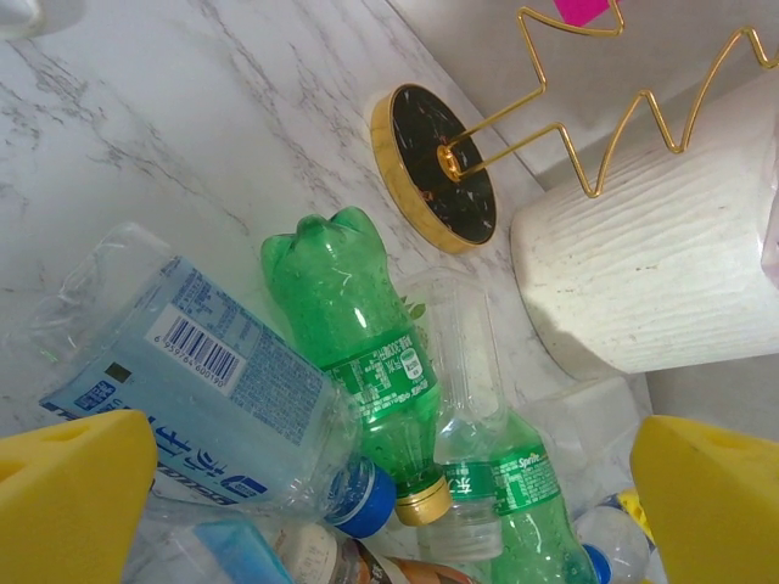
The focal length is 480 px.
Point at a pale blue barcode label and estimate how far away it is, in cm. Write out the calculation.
Position in the image: (174, 333)
Edge pixels: (156, 321), (237, 379)
Size in pixels = √((237 - 156)² + (379 - 321)²) = 100 px
Physical size ≈ 3.2 cm
Depth = focal length × physical size / size in pixels = 480 × 3.2 / 100 = 15.4 cm
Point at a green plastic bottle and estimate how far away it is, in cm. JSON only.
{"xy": [542, 550], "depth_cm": 27.9}
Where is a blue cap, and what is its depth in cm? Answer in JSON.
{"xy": [366, 505], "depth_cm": 20.4}
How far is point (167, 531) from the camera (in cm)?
18.1
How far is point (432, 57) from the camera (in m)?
0.52
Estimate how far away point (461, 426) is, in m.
0.26
